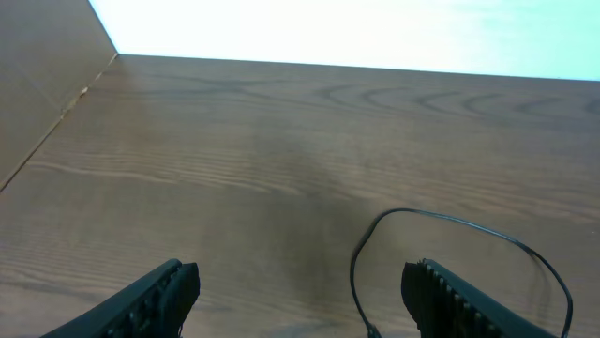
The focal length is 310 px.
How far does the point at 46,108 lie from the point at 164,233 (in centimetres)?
37.9

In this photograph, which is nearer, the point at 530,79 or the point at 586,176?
the point at 586,176

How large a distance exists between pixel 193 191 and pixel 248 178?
93 millimetres

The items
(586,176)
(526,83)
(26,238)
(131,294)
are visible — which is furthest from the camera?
(526,83)

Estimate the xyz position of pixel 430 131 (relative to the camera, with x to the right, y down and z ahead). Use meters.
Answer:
(0.241, -0.070, 0.571)

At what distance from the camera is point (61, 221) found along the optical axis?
47.7 cm

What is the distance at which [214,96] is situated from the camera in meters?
0.648

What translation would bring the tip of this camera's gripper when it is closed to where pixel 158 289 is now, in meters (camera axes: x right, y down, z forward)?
(-0.036, -0.002, -0.016)

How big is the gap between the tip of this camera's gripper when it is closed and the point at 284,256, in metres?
0.354

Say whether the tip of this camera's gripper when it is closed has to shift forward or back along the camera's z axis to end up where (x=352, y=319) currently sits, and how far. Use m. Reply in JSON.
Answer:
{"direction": "forward", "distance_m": 0.290}

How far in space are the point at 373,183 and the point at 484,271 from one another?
198 millimetres

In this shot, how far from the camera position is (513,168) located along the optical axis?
1.695 feet

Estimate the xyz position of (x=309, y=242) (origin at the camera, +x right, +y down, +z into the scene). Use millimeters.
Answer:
(11, 108, 448)

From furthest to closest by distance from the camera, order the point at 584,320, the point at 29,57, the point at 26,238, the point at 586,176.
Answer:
the point at 29,57 > the point at 586,176 > the point at 26,238 > the point at 584,320

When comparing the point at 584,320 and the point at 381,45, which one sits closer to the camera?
the point at 584,320

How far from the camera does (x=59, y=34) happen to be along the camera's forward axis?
0.599 meters

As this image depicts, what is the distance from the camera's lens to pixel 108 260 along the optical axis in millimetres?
438

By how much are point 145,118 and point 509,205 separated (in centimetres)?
67.5

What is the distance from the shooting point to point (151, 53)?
0.743m

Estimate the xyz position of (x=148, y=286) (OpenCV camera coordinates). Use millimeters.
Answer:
(-38, 29, 74)

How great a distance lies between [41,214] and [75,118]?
224mm

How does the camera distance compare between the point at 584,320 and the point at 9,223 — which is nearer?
the point at 584,320

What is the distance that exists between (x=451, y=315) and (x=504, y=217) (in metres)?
0.477

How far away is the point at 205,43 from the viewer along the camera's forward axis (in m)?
0.703

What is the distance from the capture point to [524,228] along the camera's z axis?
17.78 inches

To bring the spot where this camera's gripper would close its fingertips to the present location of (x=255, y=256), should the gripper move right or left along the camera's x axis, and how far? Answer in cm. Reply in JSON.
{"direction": "left", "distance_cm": 6.6}

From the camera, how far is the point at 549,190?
0.490 metres
